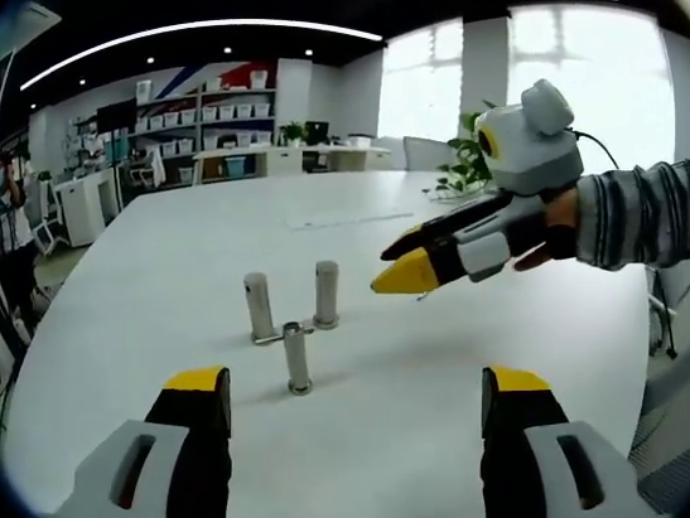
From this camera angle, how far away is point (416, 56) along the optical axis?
2.981 m

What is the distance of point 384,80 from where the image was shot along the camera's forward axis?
3746 mm

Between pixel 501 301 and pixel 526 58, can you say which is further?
pixel 526 58

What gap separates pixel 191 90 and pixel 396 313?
18.336 ft

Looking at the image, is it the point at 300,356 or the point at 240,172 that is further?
the point at 240,172

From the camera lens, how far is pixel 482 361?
0.212 m

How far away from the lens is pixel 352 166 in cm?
339.5

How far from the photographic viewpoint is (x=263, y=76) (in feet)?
13.189

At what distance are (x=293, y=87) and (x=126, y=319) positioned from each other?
5674 mm

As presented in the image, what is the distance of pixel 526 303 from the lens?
29.4 centimetres

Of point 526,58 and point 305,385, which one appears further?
point 526,58

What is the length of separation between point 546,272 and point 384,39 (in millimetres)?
4879

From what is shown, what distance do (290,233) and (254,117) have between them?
4915mm

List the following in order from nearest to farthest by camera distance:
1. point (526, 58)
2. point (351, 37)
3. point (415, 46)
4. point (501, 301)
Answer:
point (501, 301) < point (526, 58) < point (415, 46) < point (351, 37)

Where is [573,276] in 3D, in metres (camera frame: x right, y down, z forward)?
(0.424, 0.035, 0.362)

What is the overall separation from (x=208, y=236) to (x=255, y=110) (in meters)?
4.933

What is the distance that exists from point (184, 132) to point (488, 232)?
5.384 metres

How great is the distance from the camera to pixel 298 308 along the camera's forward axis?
0.916 feet

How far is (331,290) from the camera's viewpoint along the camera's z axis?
236 mm

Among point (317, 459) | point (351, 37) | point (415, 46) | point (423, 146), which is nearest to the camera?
point (317, 459)

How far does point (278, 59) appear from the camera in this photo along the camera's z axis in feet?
13.814

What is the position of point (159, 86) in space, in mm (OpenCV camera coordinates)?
(-3715, -3401, 3503)

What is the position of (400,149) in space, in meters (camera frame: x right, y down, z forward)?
(0.828, -1.641, 3.706)
